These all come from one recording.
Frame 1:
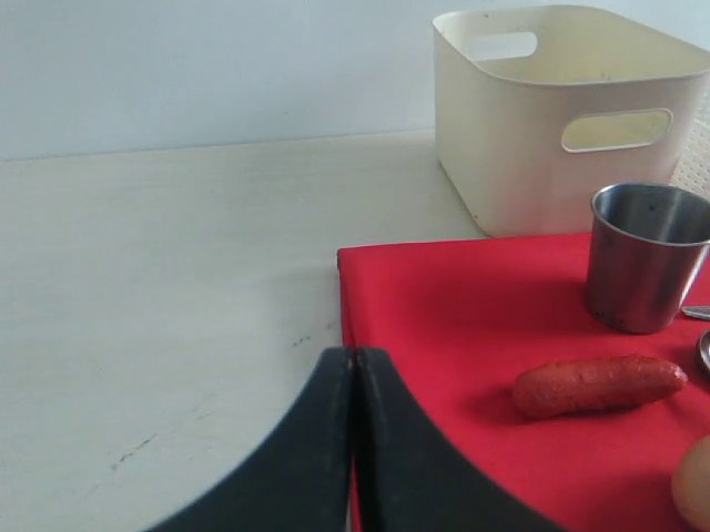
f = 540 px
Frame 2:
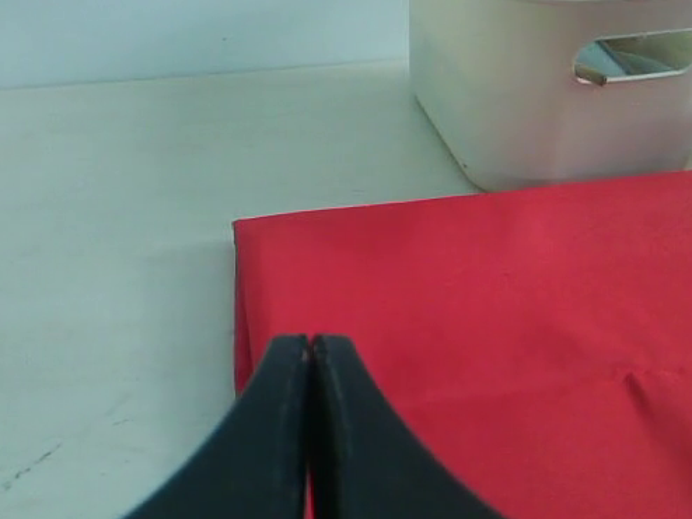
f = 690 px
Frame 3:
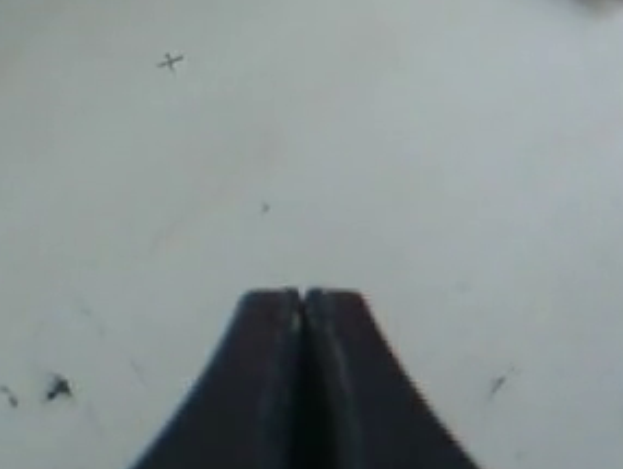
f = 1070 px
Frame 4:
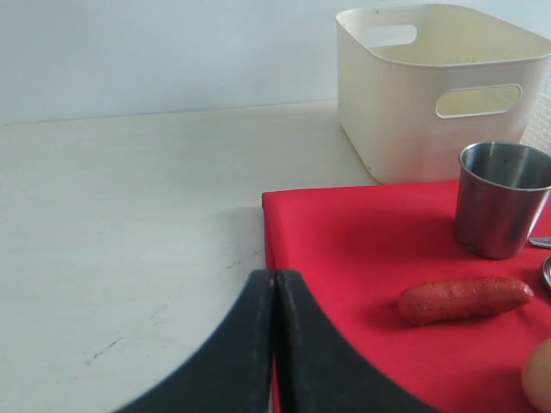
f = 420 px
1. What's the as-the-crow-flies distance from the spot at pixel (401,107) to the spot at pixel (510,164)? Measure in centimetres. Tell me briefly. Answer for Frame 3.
~4.4 cm
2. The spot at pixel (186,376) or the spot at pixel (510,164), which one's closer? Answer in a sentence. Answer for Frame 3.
The spot at pixel (186,376) is closer to the camera.
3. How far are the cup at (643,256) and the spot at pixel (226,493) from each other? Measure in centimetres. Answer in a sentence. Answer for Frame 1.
The distance is about 34.0 cm.
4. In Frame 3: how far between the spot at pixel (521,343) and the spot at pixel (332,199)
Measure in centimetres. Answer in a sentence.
The distance is about 7.6 cm.
